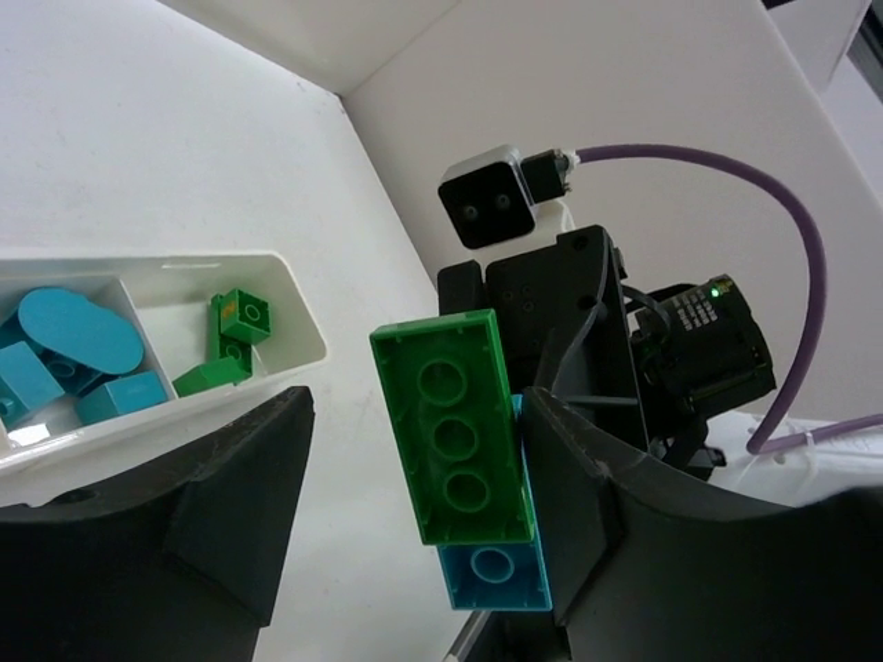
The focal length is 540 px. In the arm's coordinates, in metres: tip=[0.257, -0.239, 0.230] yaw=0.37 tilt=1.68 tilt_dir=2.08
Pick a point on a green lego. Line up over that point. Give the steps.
Green lego: at (462, 426)
Going straight down, the gripper lands at: (423, 397)
Gap right in the picture ≈ 0.007 m
Gap up in the picture ≈ -0.010 m
Picture right, in the arm's axes = (cos(yaw), sin(yaw)) = (cos(0.37), sin(0.37)) = (0.932, 0.362)
Picture up, in the arm's axes = (-sin(yaw), cos(yaw)) = (-0.362, 0.932)
Move = gap right × picture right + gap up × picture up = 0.007 × (0.932, 0.362) + (-0.010) × (-0.362, 0.932) = (0.010, -0.007) m
Target = tip + move = (0.257, -0.239) + (0.010, -0.007) = (0.267, -0.246) m
Length of the move = √(0.010² + (-0.007)²) = 0.012 m
Lined up to begin with (within 0.02 m)? 0.012 < 0.02, so yes
